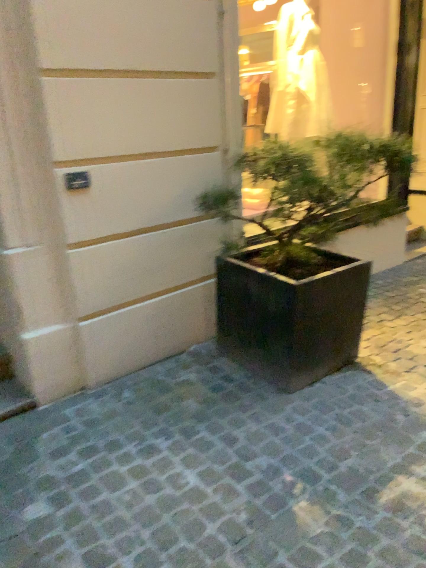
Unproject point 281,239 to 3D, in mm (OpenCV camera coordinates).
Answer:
(356, -195, 2414)

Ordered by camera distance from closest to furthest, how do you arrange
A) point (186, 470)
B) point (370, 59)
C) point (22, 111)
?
point (186, 470) < point (22, 111) < point (370, 59)

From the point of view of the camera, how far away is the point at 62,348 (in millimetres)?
2348

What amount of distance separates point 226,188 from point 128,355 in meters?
1.12

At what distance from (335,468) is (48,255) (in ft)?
5.14

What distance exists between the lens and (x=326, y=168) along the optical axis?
2.47m

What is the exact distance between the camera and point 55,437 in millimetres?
2088

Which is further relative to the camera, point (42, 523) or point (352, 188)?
point (352, 188)

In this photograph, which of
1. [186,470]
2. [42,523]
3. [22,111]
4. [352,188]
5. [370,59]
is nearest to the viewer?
[42,523]

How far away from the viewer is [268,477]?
1.85 m

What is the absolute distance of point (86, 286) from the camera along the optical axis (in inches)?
92.4

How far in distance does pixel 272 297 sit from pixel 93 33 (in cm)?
145

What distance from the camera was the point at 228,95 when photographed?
269cm

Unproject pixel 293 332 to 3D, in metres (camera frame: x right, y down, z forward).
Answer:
(0.39, 0.27, 2.31)

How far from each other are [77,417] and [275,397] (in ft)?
3.16

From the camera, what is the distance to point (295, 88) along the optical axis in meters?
3.76

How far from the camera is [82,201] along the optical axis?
2.23m

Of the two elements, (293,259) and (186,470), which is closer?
(186,470)

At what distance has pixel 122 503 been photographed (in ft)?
5.65

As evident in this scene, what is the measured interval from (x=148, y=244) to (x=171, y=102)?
2.44ft

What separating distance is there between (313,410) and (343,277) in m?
0.70

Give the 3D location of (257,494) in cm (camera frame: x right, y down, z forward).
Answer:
(17, 81, 176)

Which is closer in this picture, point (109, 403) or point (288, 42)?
point (109, 403)
